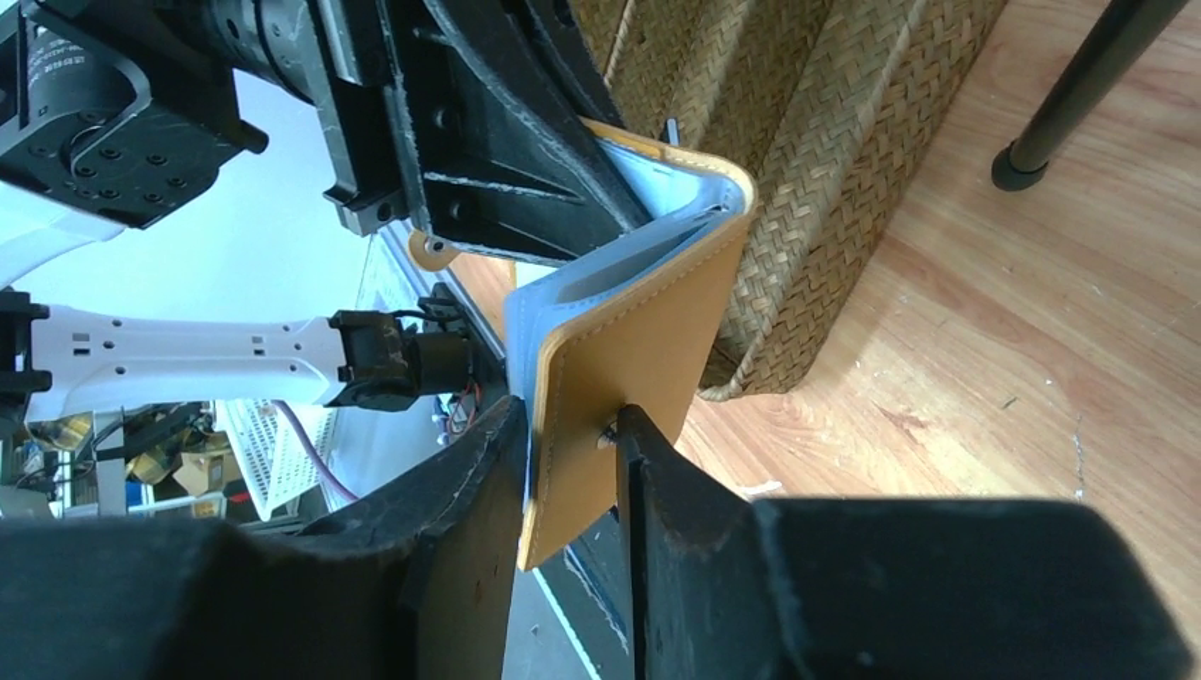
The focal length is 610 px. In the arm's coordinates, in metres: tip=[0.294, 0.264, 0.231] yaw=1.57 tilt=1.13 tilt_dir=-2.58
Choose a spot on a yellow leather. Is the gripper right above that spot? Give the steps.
Yellow leather: pixel (623, 357)
Going straight down, the gripper lands at: (922, 370)
Error right in the image ≈ 0.020 m, ignoring height (the point only appears left of the landing spot because of the viewpoint)
Error up in the image ≈ 0.013 m
Image right, in the arm's axes = (cos(yaw), sin(yaw)) = (cos(1.57), sin(1.57)) = (0.001, 1.000)
Image up, in the arm's axes = (-sin(yaw), cos(yaw)) = (-1.000, 0.001)
Move = error right × image right + error up × image up = 0.020 × (0.001, 1.000) + 0.013 × (-1.000, 0.001) = (-0.013, 0.020) m
New position = tip + move = (0.294, 0.264) + (-0.013, 0.020) = (0.281, 0.284) m
Distance to move = √((-0.013)² + 0.020²) = 0.024 m
Lined up (within 0.02 m)? 0.024 ≥ 0.02, so no
